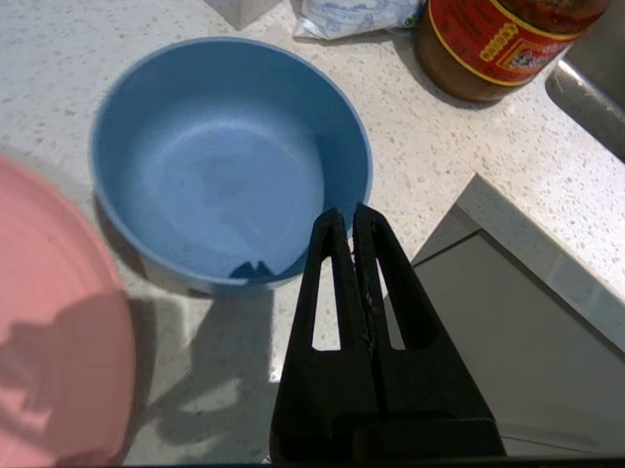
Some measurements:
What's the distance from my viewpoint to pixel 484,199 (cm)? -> Approx. 27.3 cm
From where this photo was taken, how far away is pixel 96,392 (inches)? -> Approx. 6.8 in
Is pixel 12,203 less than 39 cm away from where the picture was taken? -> Yep
